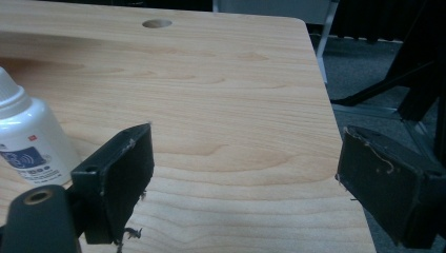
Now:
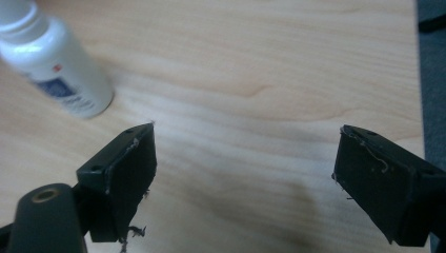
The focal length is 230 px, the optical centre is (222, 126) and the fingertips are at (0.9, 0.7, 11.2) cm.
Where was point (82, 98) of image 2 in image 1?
[50, 168]
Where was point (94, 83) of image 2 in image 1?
[63, 153]
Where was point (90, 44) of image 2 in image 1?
[62, 124]
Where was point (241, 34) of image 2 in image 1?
[197, 108]
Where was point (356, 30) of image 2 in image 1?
[286, 99]
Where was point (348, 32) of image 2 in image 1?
[281, 100]
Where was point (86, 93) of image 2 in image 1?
[55, 163]
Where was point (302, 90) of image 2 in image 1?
[252, 145]
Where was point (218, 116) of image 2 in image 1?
[182, 174]
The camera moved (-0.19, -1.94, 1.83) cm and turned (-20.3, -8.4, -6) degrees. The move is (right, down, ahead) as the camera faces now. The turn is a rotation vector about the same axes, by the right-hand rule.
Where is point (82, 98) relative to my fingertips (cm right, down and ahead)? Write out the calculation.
Same point in image 1: (50, 168)
Lens distortion: small
Corrected for the turn = (50, 168) rotated by (20.3, 8.4, 6) degrees = (97, 70)
Shift in y = 70 - 98 = -28 px
Pixels from centre = 70 - 126 = -56 px
Depth = (focal length · move down - pixels from centre · move ahead) / shift = (230 · (-1.94) - (-56) · 1.83) / (-28) = (-446.2 - (-102.48)) / (-28) = -343.72 / (-28) = 12.3 cm
Right of the camera = (x - centre x) · depth / focal length = (82 - 222) · 12.3 / 230 = -7.5 cm
Down from the camera = (y - centre y) · depth / focal length = (98 - 126) · 12.3 / 230 = -1.5 cm
From the fingertips = (right, down, depth) - fingertips = (-7.5, -1.5, 12.3) - (0.9, 0.7, 11.2) = (-8.4, -2.2, 1.1) cm
Between the fingers? no
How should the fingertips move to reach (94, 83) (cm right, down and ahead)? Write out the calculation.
Same point in image 1: (63, 153)
Lens distortion: small
Corrected for the turn = (63, 153) rotated by (20.3, 8.4, 6) degrees = (107, 57)
Shift in y = 57 - 83 = -26 px
Pixels from centre = 57 - 126 = -69 px
Depth = (focal length · move down - pixels from centre · move ahead) / shift = (230 · (-1.94) - (-69) · 1.83) / (-26) = (-446.2 - (-126.27)) / (-26) = -319.93 / (-26) = 12.3 cm
Right of the camera = (x - centre x) · depth / focal length = (94 - 222) · 12.3 / 230 = -6.8 cm
Down from the camera = (y - centre y) · depth / focal length = (83 - 126) · 12.3 / 230 = -2.3 cm
From the fingertips = (right, down, depth) - fingertips = (-6.8, -2.3, 12.3) - (0.9, 0.7, 11.2) = (-7.7, -3.0, 1.1) cm
Between the fingers? no
